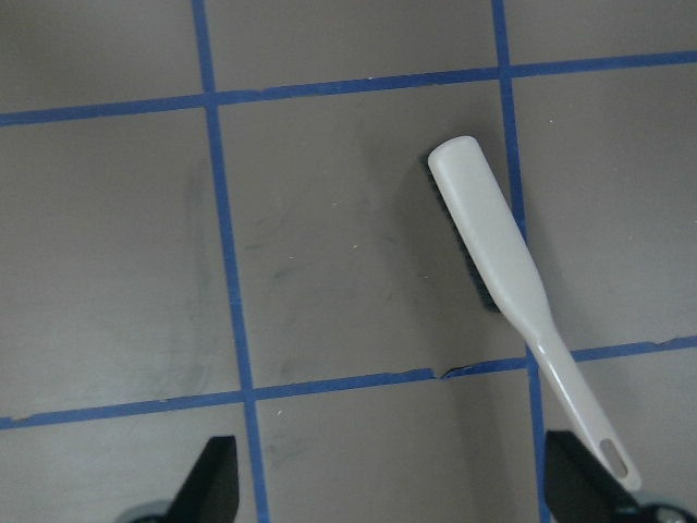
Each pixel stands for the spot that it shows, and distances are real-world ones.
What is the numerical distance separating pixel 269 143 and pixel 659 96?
0.319 m

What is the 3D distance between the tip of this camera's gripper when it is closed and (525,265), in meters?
0.241

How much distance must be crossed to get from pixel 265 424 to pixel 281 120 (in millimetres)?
245

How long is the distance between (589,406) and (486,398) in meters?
0.080

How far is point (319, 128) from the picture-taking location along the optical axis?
397 mm

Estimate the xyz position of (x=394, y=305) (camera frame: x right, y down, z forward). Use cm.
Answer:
(3.2, 3.9, 41.1)

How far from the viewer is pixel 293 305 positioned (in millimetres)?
407

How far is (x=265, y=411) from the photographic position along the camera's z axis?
0.411m

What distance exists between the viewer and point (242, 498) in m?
0.415

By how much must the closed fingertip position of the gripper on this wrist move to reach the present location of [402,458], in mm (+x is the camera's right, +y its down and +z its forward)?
(29, 107, 260)

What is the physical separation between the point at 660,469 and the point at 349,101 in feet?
1.339

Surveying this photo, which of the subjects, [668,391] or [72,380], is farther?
[668,391]

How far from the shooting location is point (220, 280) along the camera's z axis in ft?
1.320

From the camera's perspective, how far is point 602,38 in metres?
0.404

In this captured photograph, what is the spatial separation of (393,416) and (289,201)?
19.7cm

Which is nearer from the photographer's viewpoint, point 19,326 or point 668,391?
point 19,326

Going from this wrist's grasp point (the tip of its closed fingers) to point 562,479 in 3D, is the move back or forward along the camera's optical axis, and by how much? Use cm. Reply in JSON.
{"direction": "back", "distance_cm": 2.7}

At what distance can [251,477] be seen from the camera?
415mm

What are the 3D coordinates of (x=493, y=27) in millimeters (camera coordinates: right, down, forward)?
(110, -183, 399)

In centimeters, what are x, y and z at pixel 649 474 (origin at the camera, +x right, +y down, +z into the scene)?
(25.4, 18.7, 43.2)

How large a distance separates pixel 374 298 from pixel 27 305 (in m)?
0.274

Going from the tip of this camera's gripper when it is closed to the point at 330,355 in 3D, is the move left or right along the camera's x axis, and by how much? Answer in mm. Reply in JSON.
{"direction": "left", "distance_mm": 31}

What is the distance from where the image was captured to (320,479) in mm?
418

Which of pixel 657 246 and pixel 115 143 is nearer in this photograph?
pixel 115 143

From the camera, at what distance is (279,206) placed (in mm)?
401
